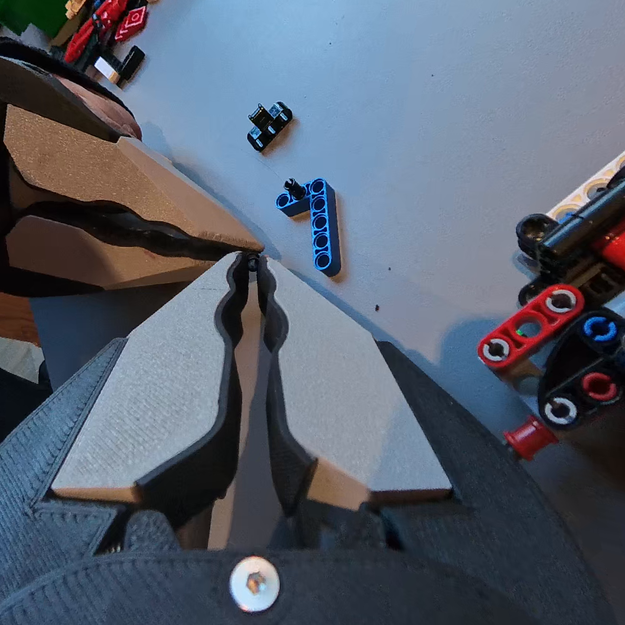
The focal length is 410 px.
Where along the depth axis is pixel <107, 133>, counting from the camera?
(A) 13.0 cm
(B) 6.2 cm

A

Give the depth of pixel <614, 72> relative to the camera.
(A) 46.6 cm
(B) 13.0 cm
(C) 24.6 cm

B

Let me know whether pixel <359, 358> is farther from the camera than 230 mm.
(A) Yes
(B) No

B

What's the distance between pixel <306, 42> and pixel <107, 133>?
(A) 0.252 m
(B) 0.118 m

B

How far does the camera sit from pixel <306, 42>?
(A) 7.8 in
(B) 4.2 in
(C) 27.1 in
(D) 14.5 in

A

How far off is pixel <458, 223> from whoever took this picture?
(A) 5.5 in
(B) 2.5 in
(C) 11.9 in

A

